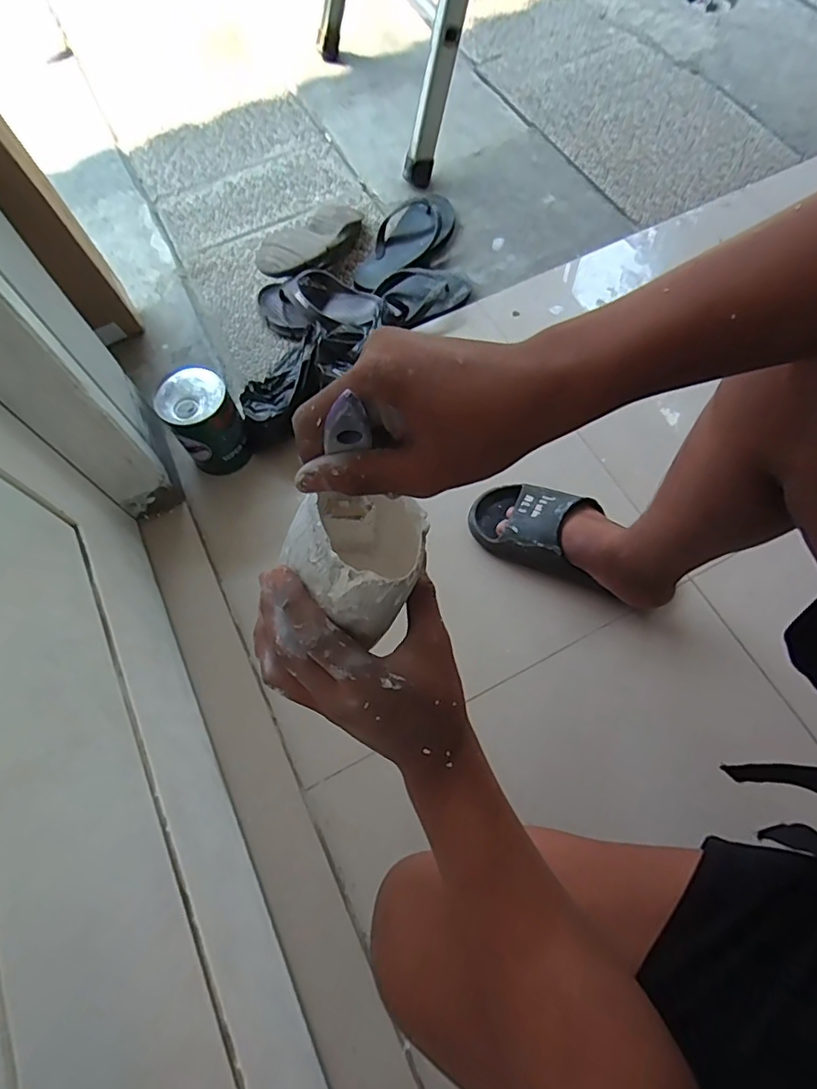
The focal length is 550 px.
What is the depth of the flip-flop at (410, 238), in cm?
104.4
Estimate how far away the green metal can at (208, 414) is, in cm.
83.1
